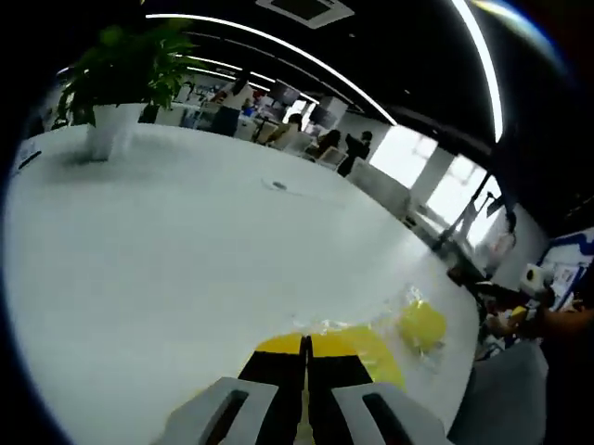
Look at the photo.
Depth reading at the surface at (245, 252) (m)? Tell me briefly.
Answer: Maybe 0.234 metres.
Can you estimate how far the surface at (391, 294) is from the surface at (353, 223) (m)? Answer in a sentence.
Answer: That's roughly 0.247 metres.
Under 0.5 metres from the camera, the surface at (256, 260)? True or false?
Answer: True
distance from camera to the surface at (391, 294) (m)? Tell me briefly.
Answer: 0.308 metres from the camera.
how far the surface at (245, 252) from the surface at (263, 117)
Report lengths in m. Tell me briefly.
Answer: approx 3.240 metres
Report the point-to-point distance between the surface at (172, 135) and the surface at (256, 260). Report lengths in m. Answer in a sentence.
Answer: It's about 0.626 metres.
